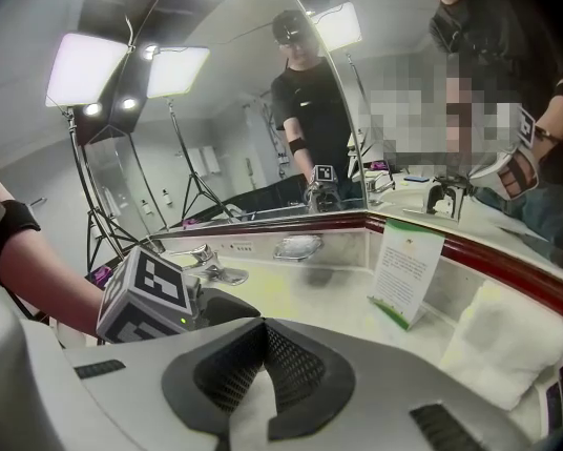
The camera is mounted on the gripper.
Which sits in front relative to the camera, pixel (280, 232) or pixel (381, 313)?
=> Pixel (381, 313), I think.
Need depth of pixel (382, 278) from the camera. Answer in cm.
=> Around 22.7 cm.
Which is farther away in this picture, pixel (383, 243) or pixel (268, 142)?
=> I think pixel (268, 142).
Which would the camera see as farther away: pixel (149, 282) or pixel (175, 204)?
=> Pixel (175, 204), it's more distant.
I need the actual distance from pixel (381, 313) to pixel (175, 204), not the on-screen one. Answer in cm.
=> Best guess: 188.4 cm.
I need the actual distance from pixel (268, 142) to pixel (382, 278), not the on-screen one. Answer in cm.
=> Straight line: 233.1 cm.
